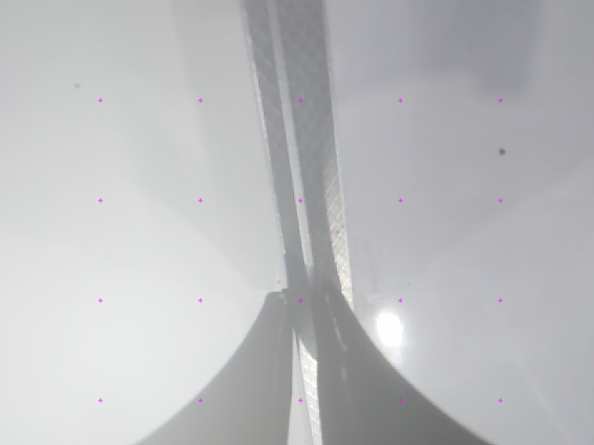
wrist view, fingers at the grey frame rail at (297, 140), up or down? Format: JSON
{"estimate": "up"}
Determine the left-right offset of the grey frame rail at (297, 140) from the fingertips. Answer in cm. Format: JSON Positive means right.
{"right_cm": -0.2}
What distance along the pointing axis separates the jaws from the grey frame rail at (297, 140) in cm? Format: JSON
{"estimate_cm": 2.7}
